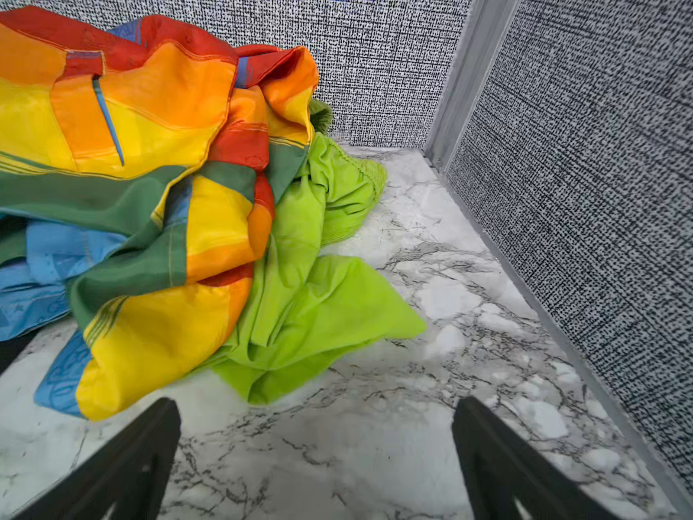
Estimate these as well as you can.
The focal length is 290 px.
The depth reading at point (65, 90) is 15.3 cm.
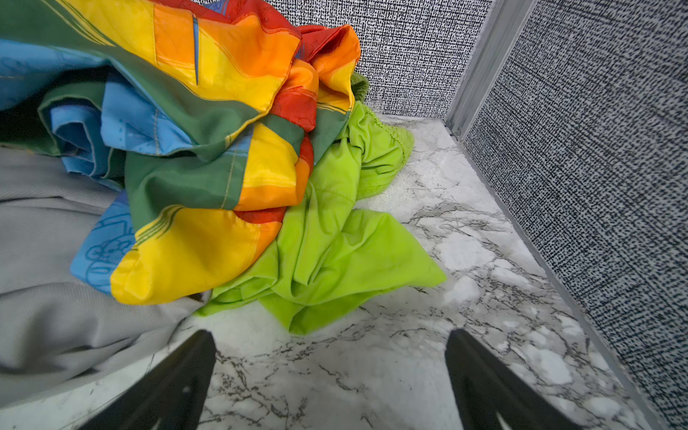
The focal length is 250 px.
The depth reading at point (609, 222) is 26.1 cm.
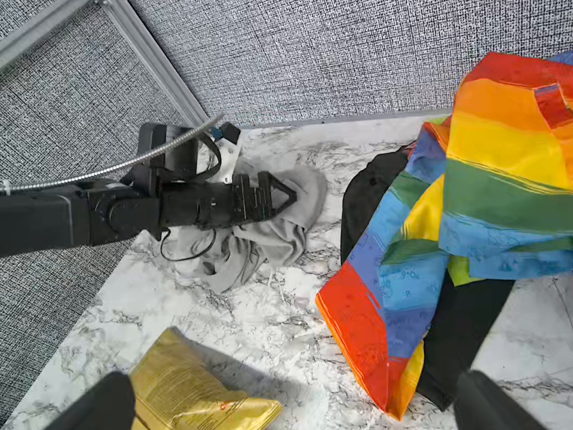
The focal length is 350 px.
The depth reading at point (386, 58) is 60.4 cm.
